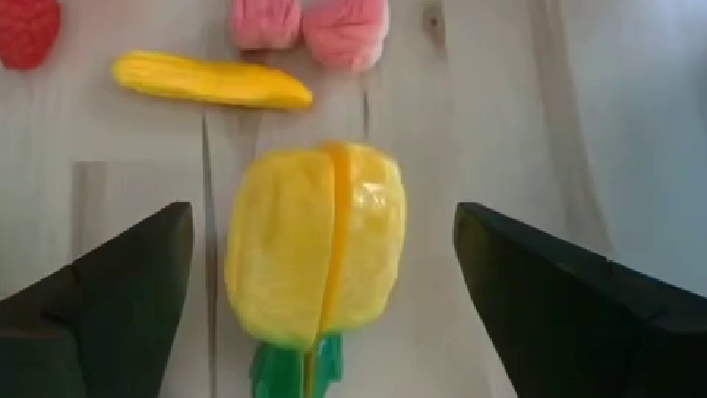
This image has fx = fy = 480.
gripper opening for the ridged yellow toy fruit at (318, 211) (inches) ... 2
